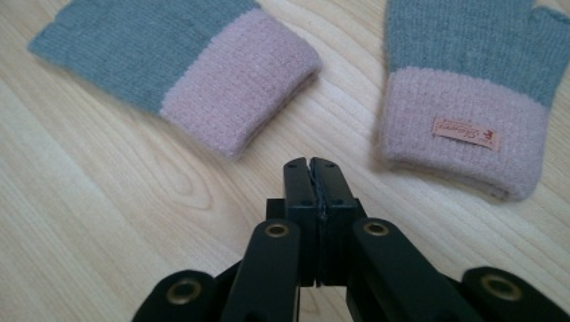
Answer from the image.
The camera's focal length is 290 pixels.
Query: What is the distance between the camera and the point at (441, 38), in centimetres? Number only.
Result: 16.4
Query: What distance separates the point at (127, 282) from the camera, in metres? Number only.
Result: 0.148
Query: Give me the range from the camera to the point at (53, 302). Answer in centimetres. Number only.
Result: 14.7
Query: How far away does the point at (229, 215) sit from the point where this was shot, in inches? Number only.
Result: 6.1
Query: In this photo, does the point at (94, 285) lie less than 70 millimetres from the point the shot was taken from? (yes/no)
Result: No.
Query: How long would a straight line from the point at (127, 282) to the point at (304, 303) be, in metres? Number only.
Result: 0.091
